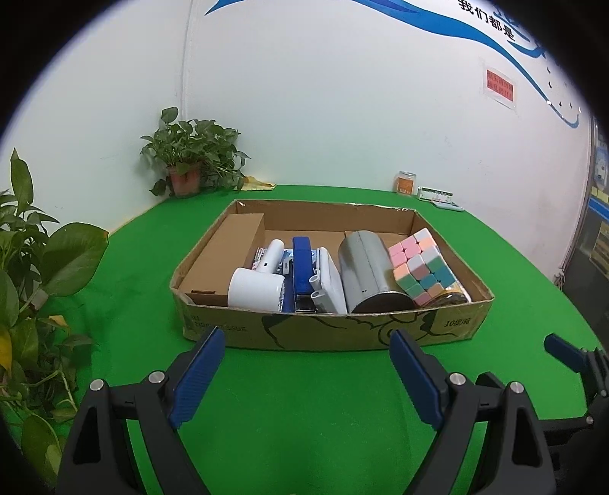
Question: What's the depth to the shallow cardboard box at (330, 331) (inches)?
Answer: 10.4 in, roughly.

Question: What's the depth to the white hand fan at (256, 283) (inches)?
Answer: 10.2 in, roughly.

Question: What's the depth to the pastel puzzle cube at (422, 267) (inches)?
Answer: 9.2 in, roughly.

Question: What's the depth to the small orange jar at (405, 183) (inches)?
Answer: 37.8 in, roughly.

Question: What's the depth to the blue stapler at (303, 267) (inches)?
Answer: 12.0 in, roughly.

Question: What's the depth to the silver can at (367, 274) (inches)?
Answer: 11.5 in, roughly.

